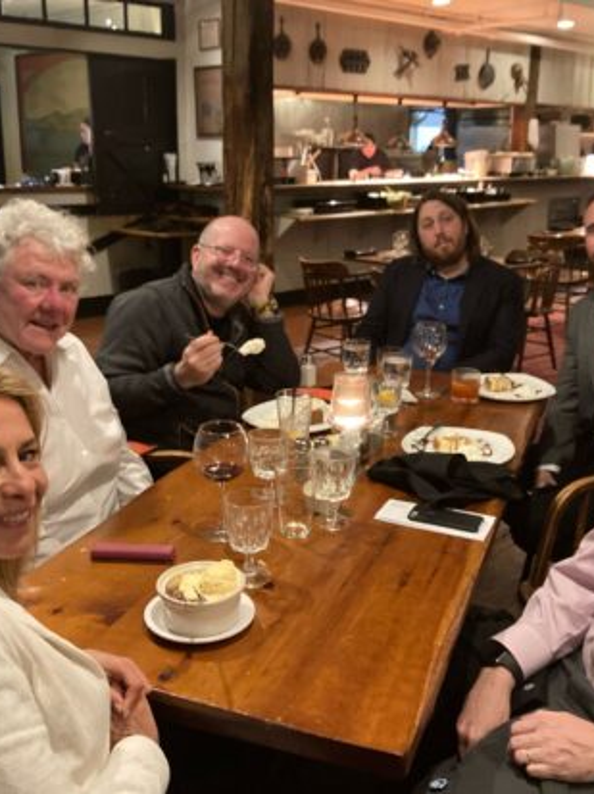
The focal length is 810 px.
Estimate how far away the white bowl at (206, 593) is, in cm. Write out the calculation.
Opposite edges: (156, 592), (245, 592)
Physical span ≈ 14.2 cm
Span in pixels = 245 − 156 = 89 px
Depth = focal length × physical span ÷ span in pixels = 810 × 14.2 ÷ 89 = 129.2 cm
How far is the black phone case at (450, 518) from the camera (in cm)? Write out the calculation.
Opposite edges: (409, 511), (481, 524)
Physical span ≈ 15.6 cm
Span in pixels = √((481 − 409)² + (524 − 511)²) = 73 px
Depth = focal length × physical span ÷ span in pixels = 810 × 15.6 ÷ 73 = 173.1 cm
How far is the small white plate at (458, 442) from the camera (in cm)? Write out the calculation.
Opposite edges: (402, 438), (516, 451)
Physical span ≈ 30.7 cm
Span in pixels = √((516 − 402)² + (451 − 438)²) = 115 px
Depth = focal length × physical span ÷ span in pixels = 810 × 30.7 ÷ 115 = 216.2 cm
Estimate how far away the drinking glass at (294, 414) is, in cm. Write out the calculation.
Opposite edges: (294, 388), (294, 440)
Physical span ≈ 12.9 cm
Span in pixels = 440 − 388 = 52 px
Depth = focal length × physical span ÷ span in pixels = 810 × 12.9 ÷ 52 = 200.9 cm
